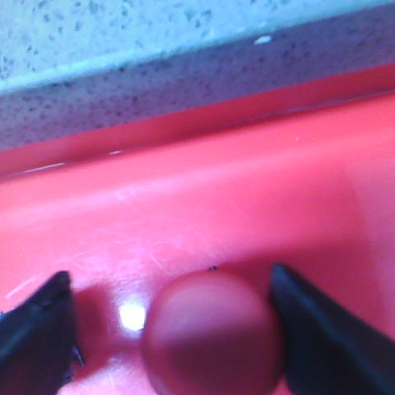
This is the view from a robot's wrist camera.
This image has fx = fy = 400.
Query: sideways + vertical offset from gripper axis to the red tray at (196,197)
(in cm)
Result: Right: 1.1 centimeters, up: 0.0 centimeters
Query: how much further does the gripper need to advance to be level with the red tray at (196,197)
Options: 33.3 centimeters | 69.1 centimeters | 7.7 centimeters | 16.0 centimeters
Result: 7.7 centimeters
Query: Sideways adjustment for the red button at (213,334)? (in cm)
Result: Right: 0.9 centimeters
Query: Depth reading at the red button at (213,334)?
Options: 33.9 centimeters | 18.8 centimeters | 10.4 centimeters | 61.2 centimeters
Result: 10.4 centimeters
